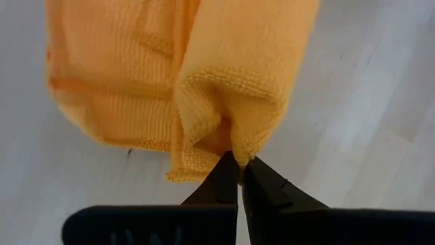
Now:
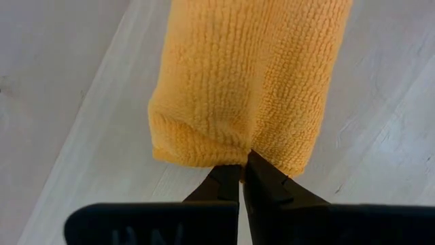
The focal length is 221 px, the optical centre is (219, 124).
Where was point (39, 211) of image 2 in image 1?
out of view
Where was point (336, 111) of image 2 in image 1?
hidden
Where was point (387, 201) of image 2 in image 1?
[285, 163]
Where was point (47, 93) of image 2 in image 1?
out of view
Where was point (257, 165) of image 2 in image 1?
on the gripper
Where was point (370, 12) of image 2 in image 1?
out of view
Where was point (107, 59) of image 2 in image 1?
out of view
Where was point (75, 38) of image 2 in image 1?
out of view
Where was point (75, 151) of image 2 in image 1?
out of view
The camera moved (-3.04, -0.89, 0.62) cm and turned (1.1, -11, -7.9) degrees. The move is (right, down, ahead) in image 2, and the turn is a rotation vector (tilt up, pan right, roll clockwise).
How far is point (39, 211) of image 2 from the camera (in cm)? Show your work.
In image 1: out of view, so can't triangulate
Estimated depth ≈ 9.7 cm
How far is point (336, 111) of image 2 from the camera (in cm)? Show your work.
In image 1: hidden, so can't triangulate
Estimated depth ≈ 10.6 cm
